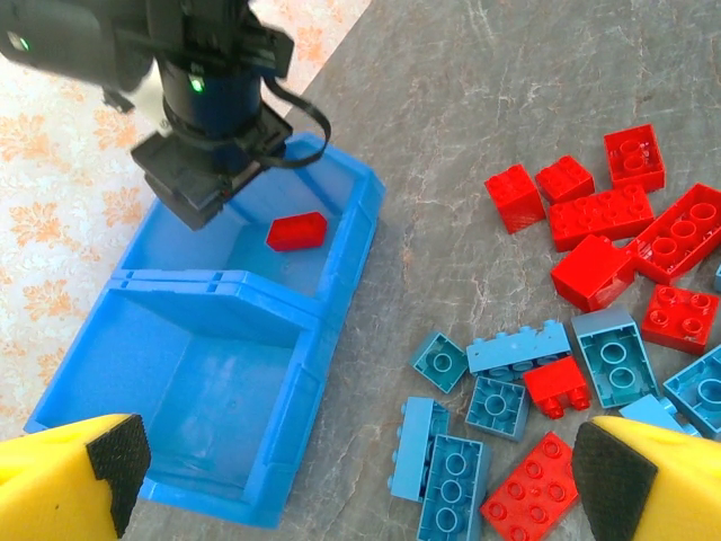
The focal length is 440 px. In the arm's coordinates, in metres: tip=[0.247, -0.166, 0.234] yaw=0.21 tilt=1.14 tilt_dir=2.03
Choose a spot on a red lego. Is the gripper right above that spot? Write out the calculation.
Red lego: at (532, 500)
Where the gripper would land: (544, 528)
Offset right in the picture ≈ -0.003 m
Offset up in the picture ≈ 0.014 m
Picture right, in the arm's axes = (cos(yaw), sin(yaw)) = (cos(0.21), sin(0.21)) = (0.978, 0.208)
Picture up, in the arm's axes = (-sin(yaw), cos(yaw)) = (-0.208, 0.978)
Move = offset right · picture right + offset up · picture up = -0.003 · (0.978, 0.208) + 0.014 · (-0.208, 0.978) = (-0.006, 0.013) m
Target = tip + move = (0.247, -0.166) + (-0.006, 0.013) = (0.241, -0.153) m
Distance to move = √((-0.006)² + 0.013²) = 0.014 m
Lined up (within 0.02 m)? 0.014 < 0.02, so yes
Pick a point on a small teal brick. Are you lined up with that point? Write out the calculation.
Small teal brick: at (499, 402)
Where the gripper would land: (544, 528)
Offset right in the picture ≈ -0.012 m
Offset up in the picture ≈ 0.074 m
Picture right, in the arm's axes = (cos(yaw), sin(yaw)) = (cos(0.21), sin(0.21)) = (0.978, 0.208)
Picture up, in the arm's axes = (-sin(yaw), cos(yaw)) = (-0.208, 0.978)
Move = offset right · picture right + offset up · picture up = -0.012 · (0.978, 0.208) + 0.074 · (-0.208, 0.978) = (-0.027, 0.070) m
Target = tip + move = (0.247, -0.166) + (-0.027, 0.070) = (0.220, -0.096) m
Distance to move = √((-0.027)² + 0.070²) = 0.075 m
Lined up (within 0.02 m)? 0.075 ≥ 0.02, so no
